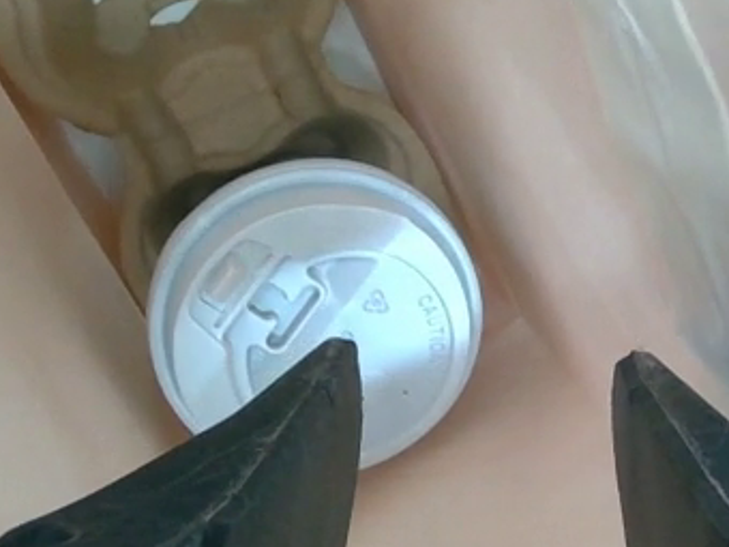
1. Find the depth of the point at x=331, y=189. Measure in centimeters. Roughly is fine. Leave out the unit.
26
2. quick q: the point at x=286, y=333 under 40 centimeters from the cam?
yes
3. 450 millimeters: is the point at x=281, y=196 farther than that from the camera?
no
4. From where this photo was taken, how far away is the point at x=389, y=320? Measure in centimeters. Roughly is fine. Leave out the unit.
27
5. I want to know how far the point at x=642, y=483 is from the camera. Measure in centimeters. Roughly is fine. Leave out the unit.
11
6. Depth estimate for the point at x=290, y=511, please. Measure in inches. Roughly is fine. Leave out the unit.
4
